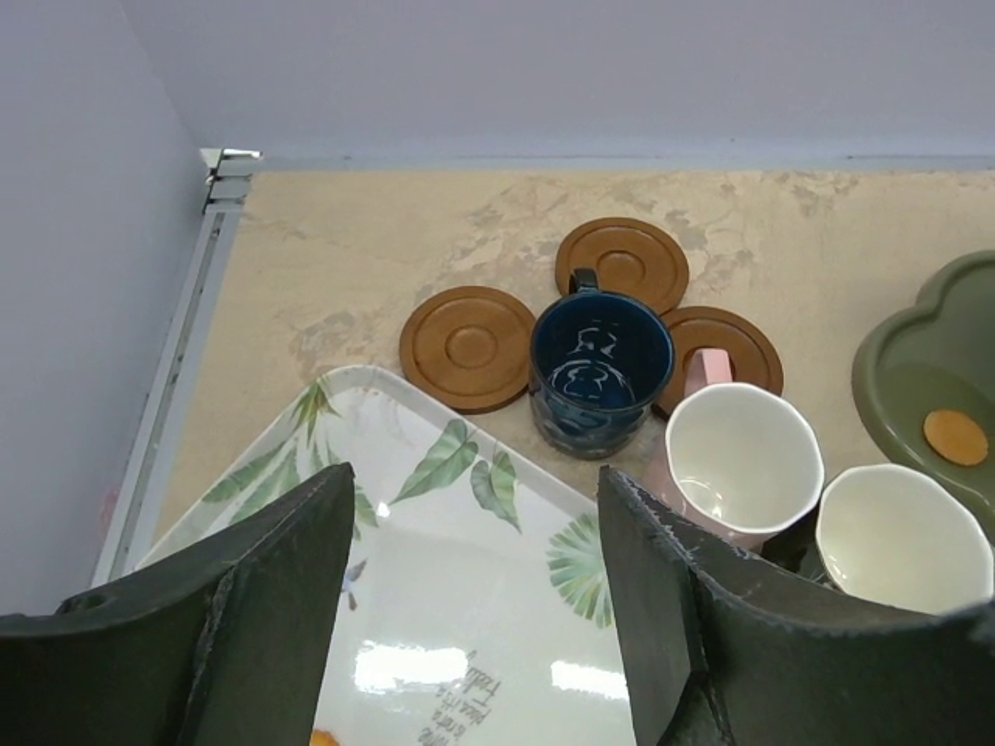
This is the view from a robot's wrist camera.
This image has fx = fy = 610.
After a quarter turn to the left, which edge would the cream cup seen at 902,536 be closer to, the top or bottom?
A. bottom
B. top
B
In a left-to-right scan of the image, is the pinkish-white cup seen at 743,460 met before or after the midpoint?
A. before
B. after
B
In standard pixel coordinates, does the cream cup seen at 902,536 have a smaller x-coordinate than the pinkish-white cup seen at 743,460?
A. no
B. yes
A
